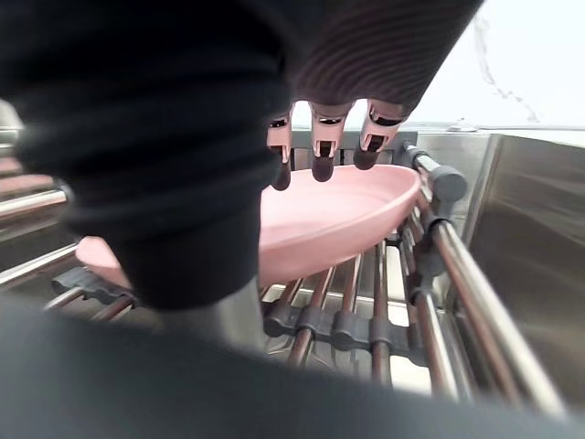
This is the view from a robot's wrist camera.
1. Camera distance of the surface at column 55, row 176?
4.8 centimeters
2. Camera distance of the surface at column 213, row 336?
6.5 centimeters
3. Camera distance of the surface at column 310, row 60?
6.5 centimeters
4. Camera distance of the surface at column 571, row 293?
17.3 centimeters
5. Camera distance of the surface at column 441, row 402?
3.4 centimeters
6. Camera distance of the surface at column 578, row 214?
16.8 centimeters
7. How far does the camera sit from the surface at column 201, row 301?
6.1 centimeters
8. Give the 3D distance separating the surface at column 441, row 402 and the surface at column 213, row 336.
4.8 centimeters
